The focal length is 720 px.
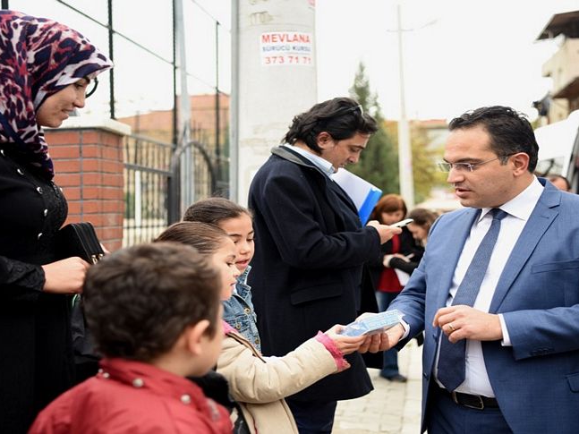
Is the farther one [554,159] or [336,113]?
[554,159]

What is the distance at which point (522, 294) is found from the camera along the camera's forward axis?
2.40 metres

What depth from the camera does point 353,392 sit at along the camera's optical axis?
335 cm

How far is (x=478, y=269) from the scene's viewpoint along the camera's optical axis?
2536 mm

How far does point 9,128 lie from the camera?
82.2 inches

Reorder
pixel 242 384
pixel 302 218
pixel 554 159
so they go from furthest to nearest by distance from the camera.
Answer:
pixel 554 159, pixel 302 218, pixel 242 384

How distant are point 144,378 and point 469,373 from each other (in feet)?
4.63

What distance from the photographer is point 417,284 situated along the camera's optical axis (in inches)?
118

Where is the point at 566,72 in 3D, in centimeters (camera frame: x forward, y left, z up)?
(3124, -1188, 620)

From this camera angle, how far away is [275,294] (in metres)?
3.44

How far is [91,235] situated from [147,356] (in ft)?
3.15

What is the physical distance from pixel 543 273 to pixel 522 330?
0.21m

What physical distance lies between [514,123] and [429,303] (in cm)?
74

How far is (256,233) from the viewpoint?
3.54 metres

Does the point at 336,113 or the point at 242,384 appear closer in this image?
the point at 242,384

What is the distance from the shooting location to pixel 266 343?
349cm

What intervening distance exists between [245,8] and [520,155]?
116 inches

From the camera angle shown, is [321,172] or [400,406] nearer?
[321,172]

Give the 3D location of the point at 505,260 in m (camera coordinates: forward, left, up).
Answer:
(2.51, -0.75, -0.15)

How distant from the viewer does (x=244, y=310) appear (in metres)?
2.59

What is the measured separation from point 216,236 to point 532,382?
1149 millimetres

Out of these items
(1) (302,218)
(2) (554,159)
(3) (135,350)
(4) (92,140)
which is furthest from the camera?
(2) (554,159)

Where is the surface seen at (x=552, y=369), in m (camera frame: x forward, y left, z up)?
(2.37, -0.86, -0.50)
